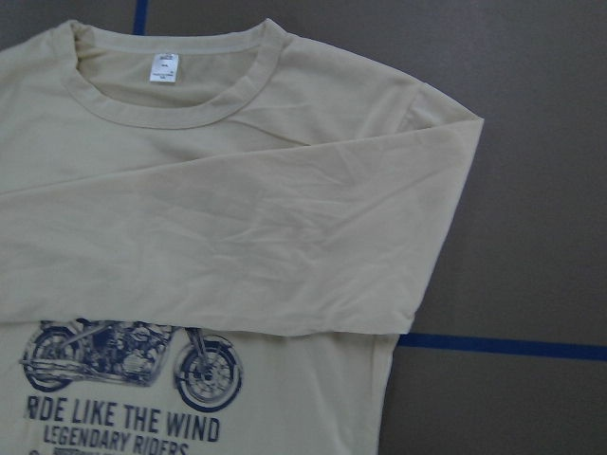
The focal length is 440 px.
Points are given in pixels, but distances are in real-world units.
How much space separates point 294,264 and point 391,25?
0.201 meters

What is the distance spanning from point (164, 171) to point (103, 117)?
0.072 metres

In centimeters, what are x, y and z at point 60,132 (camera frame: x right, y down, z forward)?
(-20.1, -7.7, 36.0)

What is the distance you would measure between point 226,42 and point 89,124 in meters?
0.130

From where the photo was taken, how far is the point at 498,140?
1.055 feet

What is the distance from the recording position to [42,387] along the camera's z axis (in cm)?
33.4

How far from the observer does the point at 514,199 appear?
31.5 cm

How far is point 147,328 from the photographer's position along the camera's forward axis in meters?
0.332

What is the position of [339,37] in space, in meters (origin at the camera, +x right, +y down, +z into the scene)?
(0.027, -0.149, 0.345)

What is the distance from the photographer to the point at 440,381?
0.306 m

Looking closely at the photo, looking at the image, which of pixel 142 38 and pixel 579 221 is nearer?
pixel 579 221

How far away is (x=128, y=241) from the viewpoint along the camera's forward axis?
341 millimetres

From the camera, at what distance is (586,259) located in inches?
12.00

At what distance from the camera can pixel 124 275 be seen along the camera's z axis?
338 millimetres

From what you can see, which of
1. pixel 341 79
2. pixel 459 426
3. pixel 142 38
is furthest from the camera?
pixel 142 38

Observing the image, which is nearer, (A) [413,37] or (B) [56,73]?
(A) [413,37]

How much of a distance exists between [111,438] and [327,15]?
1.192 feet

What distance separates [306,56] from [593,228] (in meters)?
0.245

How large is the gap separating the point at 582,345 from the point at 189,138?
12.70 inches

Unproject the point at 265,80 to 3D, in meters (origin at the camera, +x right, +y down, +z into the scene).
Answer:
(-0.031, -0.115, 0.346)

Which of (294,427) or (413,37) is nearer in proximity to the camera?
(294,427)

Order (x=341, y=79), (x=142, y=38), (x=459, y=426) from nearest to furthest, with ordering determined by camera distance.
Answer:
1. (x=459, y=426)
2. (x=341, y=79)
3. (x=142, y=38)

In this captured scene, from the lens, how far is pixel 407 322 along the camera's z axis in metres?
0.294
